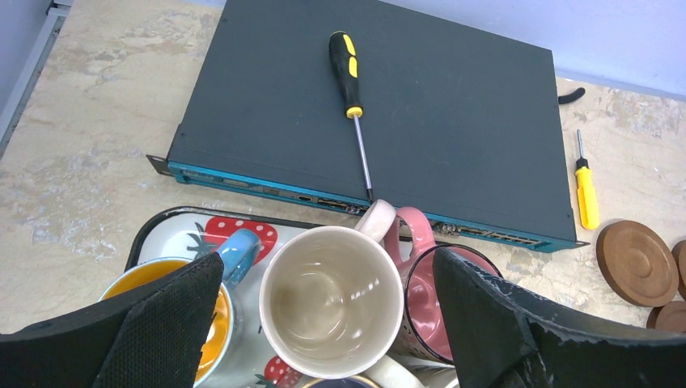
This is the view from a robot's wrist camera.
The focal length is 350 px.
Prompt: To separate the blue-handled cup located at (239, 250) from the pink cup located at (420, 343) by inserting the gripper between them, on which side of the blue-handled cup located at (239, 250) does it enter in the image, right or left?
Response: right

Prompt: Is the gripper's right side, from the camera's view, the side facing the blue-handled cup located at (239, 250)?
Response: no

Prompt: If your eyes travel up the frame, which of the blue-handled cup located at (239, 250) or the pink cup located at (420, 343) is the final one they meet?
Response: the blue-handled cup

